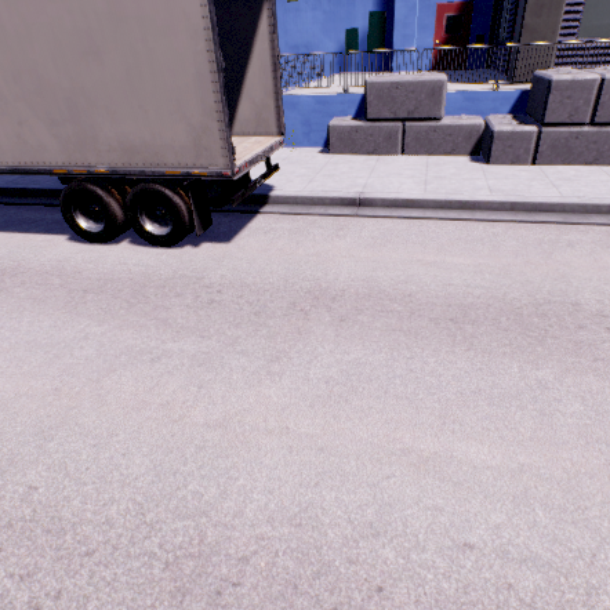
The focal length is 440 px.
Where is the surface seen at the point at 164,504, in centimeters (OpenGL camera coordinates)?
(-103, -148, -325)

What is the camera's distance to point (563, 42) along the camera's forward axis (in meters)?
10.7

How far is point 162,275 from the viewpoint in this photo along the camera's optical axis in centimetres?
670

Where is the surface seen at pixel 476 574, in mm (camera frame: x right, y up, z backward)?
(1072, -1678, -2668)

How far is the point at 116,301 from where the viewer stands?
19.9 ft

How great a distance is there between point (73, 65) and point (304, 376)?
5.58m

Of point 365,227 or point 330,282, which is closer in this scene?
point 330,282

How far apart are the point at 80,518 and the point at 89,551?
0.99 ft

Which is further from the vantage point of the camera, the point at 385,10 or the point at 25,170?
the point at 385,10

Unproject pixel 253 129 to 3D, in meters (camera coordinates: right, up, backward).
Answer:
(-1.00, 3.48, -8.89)

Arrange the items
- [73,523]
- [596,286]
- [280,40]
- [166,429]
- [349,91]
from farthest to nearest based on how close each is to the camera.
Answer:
[280,40], [349,91], [596,286], [166,429], [73,523]

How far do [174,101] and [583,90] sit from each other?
8407 millimetres

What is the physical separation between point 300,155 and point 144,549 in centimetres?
1111

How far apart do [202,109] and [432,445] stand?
5325mm

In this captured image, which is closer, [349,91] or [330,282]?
[330,282]

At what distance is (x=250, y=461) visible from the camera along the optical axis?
355 cm

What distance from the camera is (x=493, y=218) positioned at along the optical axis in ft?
25.9

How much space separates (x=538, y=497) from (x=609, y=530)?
44 cm

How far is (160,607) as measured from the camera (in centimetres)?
263

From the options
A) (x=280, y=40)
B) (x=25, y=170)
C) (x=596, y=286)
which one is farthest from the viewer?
(x=280, y=40)

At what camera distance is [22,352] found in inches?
201

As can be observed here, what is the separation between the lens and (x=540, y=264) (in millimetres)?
6341

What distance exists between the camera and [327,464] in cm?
348
